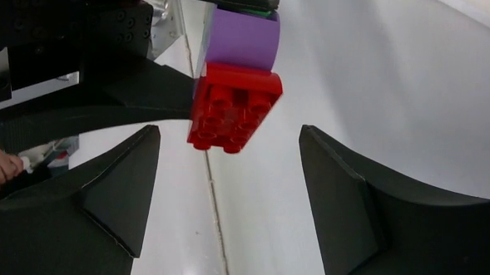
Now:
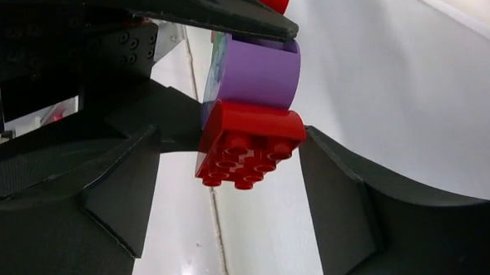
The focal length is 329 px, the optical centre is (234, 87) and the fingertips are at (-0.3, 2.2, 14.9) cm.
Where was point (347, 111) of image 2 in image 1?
[338, 98]
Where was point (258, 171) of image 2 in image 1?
[242, 129]
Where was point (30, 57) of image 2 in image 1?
[35, 27]
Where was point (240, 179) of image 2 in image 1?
[227, 141]
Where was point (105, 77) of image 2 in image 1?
[104, 54]
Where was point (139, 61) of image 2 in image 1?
[135, 40]
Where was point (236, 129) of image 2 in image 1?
[220, 83]
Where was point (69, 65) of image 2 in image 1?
[71, 40]
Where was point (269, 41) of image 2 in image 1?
[252, 10]
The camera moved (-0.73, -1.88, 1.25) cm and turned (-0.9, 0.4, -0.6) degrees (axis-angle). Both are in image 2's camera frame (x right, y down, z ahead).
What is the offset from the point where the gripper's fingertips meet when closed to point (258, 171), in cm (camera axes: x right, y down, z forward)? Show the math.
Match in image 1: (242, 129)
Lens distortion: small
Corrected for the turn = (242, 129) rotated by (0.9, -0.4, 0.6) degrees = (239, 124)
Parallax in y = 124 - 171 = -47 px
Pixels from centre = 124 - 87 = 37 px
Depth = (focal length · move down - pixels from centre · move ahead) / parallax = (329 · (-1.88) - 37 · 1.25) / (-47) = (-618.52 - 46.25) / (-47) = -664.77 / (-47) = 14.1 cm
Right of the camera = (x - centre x) · depth / focal length = (258 - 234) · 14.1 / 329 = 1.0 cm
Down from the camera = (y - centre y) · depth / focal length = (171 - 87) · 14.1 / 329 = 3.6 cm
Offset = (right, down, depth) - fingertips = (1.0, 3.6, 14.1) - (-0.3, 2.2, 14.9) = (1.3, 1.4, -0.8) cm
Between the fingers? yes
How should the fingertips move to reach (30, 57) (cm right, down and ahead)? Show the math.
Match in image 1: (35, 27)
Lens distortion: small
Corrected for the turn = (35, 27) rotated by (0.9, -0.4, 0.6) degrees = (32, 19)
Parallax in y = 19 - 57 = -38 px
Pixels from centre = 19 - 87 = -68 px
Depth = (focal length · move down - pixels from centre · move ahead) / parallax = (329 · (-1.88) - (-68) · 1.25) / (-38) = (-618.52 - (-85)) / (-38) = -533.52 / (-38) = 14.0 cm
Right of the camera ≈ -8.8 cm
Down from the camera ≈ -1.3 cm
Offset = (right, down, depth) - fingertips = (-8.8, -1.3, 14.0) - (-0.3, 2.2, 14.9) = (-8.5, -3.5, -0.9) cm
Between the fingers? no
